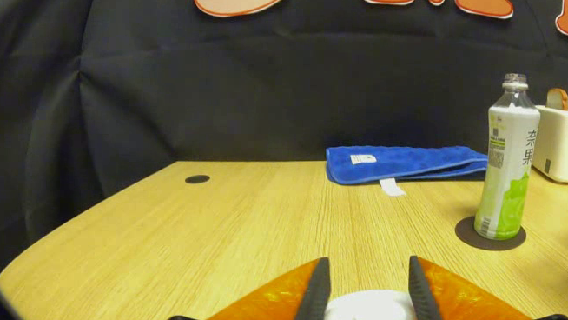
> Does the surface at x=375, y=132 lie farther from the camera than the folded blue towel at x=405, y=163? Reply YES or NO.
YES
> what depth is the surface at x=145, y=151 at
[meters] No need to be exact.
0.72
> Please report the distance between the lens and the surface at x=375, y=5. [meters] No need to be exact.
0.49
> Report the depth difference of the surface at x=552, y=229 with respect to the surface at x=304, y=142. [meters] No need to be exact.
-0.44
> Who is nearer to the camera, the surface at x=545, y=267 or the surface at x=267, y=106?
surface at x=545, y=267
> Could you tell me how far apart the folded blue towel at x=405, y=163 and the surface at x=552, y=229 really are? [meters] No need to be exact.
0.34
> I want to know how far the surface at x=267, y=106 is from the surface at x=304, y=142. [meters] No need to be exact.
0.13
